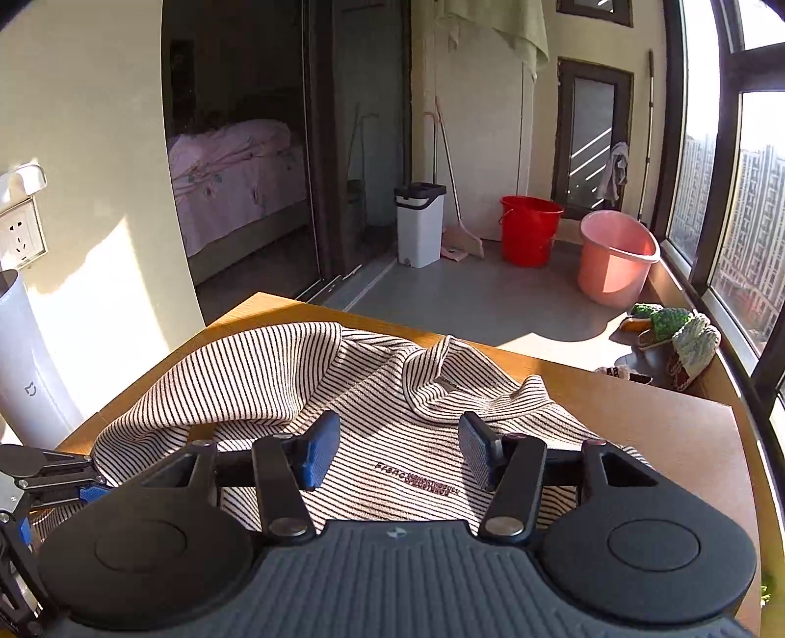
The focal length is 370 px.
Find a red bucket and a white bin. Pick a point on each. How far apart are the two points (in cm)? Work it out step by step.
Red bucket: pixel (530, 231), depth ≈ 173.8 cm
White bin: pixel (420, 224), depth ≈ 169.3 cm
Gap in the image plane ≈ 57.1 cm
Depth gap = 173.8 - 169.3 = 4.5 cm
Total distance = √(gap in the image plane² + depth gap²) = √(57.1² + 4.5²) = 57.3 cm
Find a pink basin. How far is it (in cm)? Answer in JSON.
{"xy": [616, 255], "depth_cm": 136.2}
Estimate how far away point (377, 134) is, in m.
1.883
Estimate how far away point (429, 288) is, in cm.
165.2
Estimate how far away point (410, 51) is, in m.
1.667
